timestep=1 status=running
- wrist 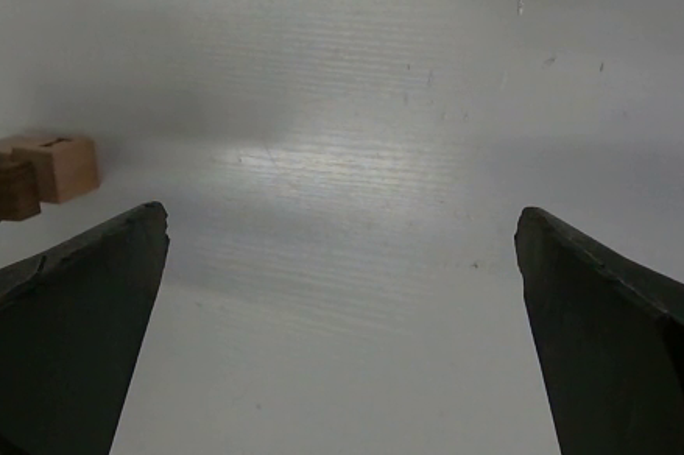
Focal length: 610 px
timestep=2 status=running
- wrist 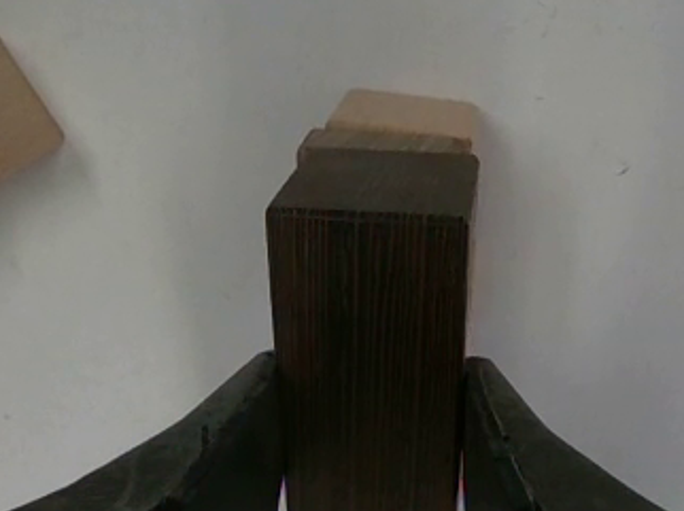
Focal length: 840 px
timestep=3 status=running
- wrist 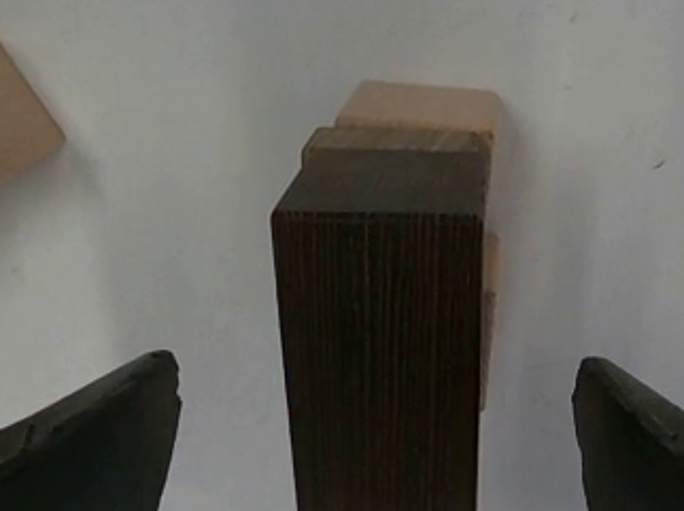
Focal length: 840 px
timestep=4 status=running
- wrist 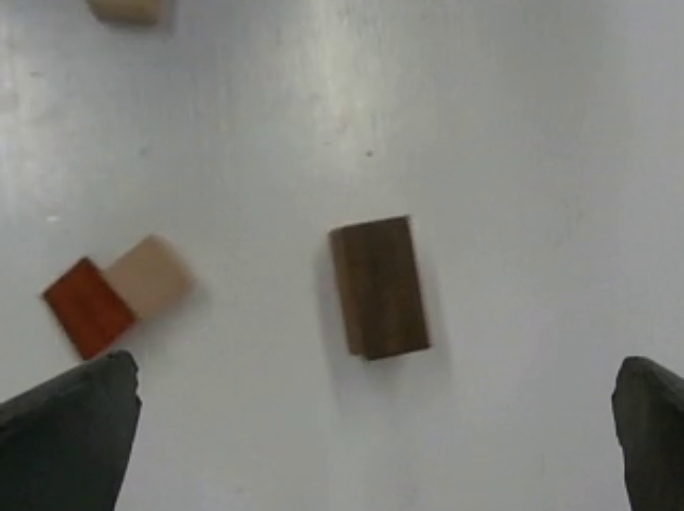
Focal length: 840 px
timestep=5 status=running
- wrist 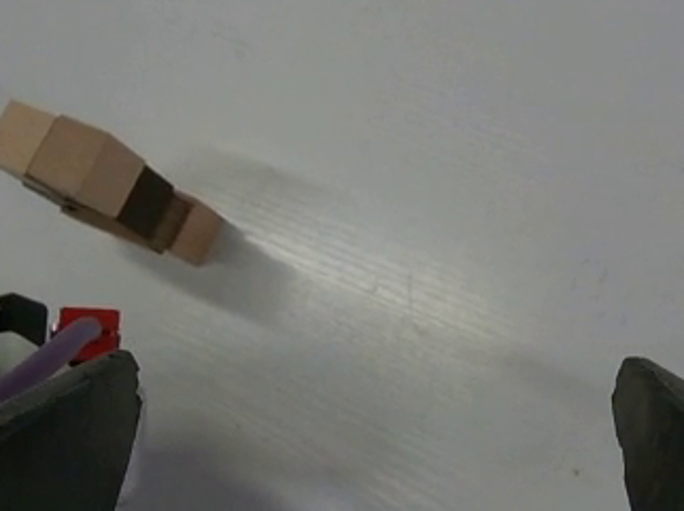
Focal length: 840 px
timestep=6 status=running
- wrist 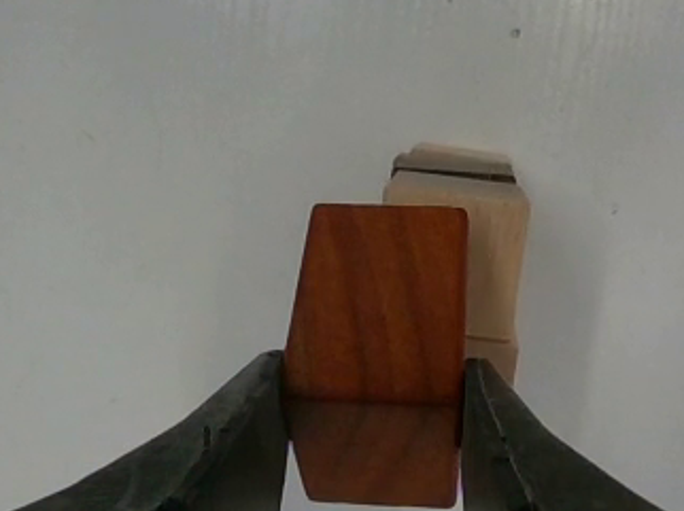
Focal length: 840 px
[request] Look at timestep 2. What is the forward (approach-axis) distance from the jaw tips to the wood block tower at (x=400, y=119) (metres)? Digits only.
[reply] 0.055
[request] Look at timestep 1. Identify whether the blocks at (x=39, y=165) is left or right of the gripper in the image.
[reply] left
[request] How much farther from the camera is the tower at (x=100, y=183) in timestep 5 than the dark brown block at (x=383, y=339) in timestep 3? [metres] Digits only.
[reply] 0.236
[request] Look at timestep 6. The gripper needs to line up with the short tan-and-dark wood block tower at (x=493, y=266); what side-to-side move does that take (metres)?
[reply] right: 0.023
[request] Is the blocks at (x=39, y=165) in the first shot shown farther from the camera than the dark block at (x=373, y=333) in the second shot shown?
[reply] yes
